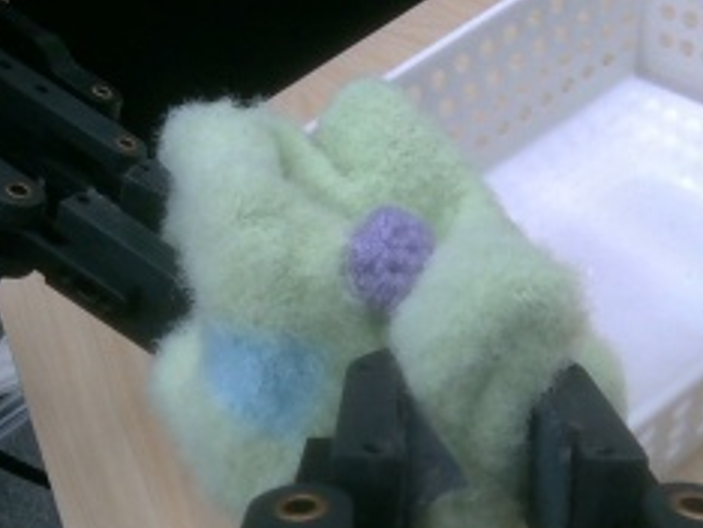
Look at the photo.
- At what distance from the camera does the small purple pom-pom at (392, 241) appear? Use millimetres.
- Approximately 95 millimetres.
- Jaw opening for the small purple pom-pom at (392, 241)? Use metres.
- 0.010 metres or so.
